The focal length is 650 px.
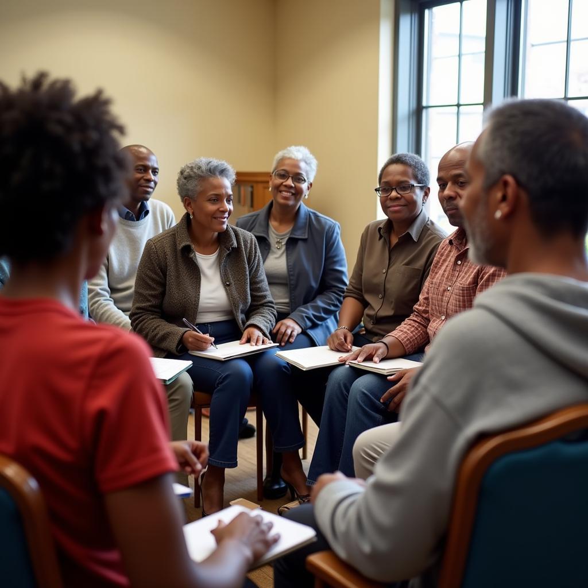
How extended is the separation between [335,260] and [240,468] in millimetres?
1141

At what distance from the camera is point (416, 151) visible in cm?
423

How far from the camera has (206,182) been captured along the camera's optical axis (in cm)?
284

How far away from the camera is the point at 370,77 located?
4.14 m

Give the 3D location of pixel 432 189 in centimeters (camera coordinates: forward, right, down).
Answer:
(420, 90, -68)

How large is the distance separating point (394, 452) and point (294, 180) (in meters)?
2.58

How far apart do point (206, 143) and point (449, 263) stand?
302 cm

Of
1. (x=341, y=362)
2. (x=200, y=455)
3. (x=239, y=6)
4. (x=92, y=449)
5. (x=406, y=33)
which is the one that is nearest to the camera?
(x=92, y=449)

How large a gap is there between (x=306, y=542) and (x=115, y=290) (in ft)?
7.86

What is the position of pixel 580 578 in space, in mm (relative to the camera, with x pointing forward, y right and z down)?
(954, 422, 419)

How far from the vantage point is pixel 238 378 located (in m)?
2.56

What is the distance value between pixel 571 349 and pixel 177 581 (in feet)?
2.06

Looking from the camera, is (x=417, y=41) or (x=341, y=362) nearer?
(x=341, y=362)

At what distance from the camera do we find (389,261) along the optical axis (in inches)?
109

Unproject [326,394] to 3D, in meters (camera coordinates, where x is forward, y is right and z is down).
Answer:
(2.49, 0.12, 0.38)

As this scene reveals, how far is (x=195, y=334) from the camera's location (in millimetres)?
2641

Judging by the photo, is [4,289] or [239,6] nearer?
[4,289]

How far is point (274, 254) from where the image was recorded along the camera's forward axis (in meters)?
3.32

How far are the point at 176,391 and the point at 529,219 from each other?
5.83 ft

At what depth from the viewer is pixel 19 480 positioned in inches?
30.7

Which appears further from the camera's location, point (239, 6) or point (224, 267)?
point (239, 6)

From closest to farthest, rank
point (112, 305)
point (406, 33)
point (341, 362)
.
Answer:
1. point (341, 362)
2. point (112, 305)
3. point (406, 33)

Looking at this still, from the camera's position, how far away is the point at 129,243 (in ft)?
10.9
